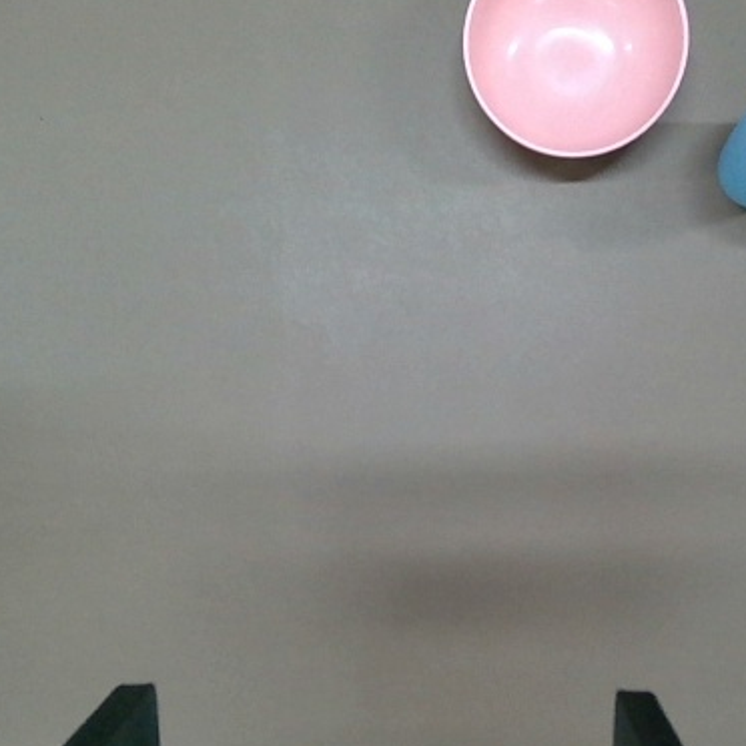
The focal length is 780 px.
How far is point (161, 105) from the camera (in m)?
0.53
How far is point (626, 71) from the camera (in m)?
0.50
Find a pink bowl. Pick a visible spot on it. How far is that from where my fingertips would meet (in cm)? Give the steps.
Where the fingertips would meet: pixel (393, 706), depth ≈ 16.4 cm
Pink bowl: pixel (574, 41), depth ≈ 50.3 cm
Forward = object depth - fingertip depth = 50.3 - 16.4 = 33.9 cm
Right of the fingertips ≈ 9.6 cm
Down from the fingertips ≈ -30.9 cm
Total distance = sqrt(forward^2 + right^2 + down^2) = sqrt(33.9^2 + 9.6^2 + (-30.9)^2) = 46.9 cm
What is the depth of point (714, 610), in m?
0.56
